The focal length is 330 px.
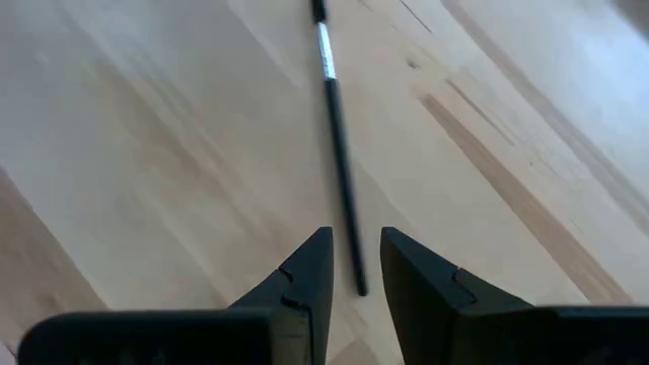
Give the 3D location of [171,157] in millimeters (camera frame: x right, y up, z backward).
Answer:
(-75, 12, -154)

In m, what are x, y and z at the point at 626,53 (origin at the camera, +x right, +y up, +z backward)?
(0.152, 0.066, -0.166)

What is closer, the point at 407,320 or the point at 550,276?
the point at 407,320

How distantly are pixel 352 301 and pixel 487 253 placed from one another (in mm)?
68

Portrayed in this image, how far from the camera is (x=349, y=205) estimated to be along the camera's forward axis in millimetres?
154

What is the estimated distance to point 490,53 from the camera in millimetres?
164

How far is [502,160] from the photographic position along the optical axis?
0.159 metres

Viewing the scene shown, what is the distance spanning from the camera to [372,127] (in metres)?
0.159

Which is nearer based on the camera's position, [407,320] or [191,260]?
[407,320]

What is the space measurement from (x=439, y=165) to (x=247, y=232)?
0.097 m

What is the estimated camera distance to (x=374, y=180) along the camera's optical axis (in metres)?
0.156

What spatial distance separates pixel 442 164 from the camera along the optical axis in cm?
15.8

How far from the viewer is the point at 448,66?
0.163 m

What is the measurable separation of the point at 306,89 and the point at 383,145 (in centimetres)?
4.6

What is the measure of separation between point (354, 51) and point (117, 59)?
117 mm

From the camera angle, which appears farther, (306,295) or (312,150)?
(312,150)

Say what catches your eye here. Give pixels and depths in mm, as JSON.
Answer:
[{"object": "thin black brush", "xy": [339, 142], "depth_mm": 157}]

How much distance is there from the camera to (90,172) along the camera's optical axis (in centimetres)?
15.2
